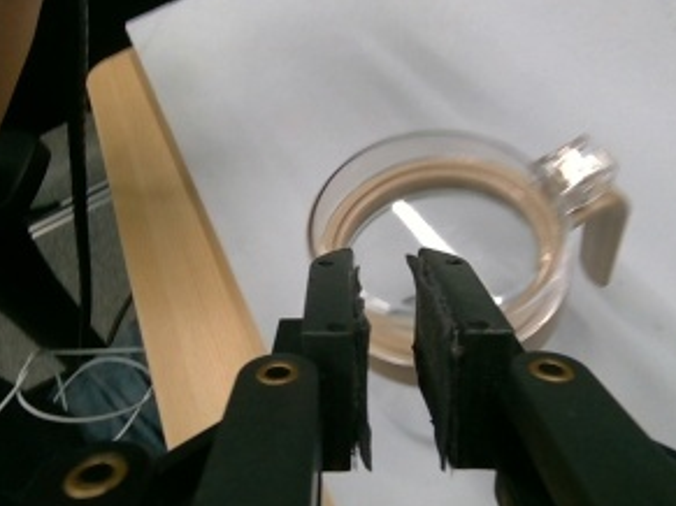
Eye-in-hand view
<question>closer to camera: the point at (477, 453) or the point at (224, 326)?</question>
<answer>the point at (477, 453)</answer>
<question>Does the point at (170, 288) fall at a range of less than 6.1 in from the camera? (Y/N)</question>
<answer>N</answer>
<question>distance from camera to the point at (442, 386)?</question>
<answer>about 3.1 in</answer>
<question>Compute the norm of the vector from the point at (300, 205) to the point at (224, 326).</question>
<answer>about 3.3 in</answer>
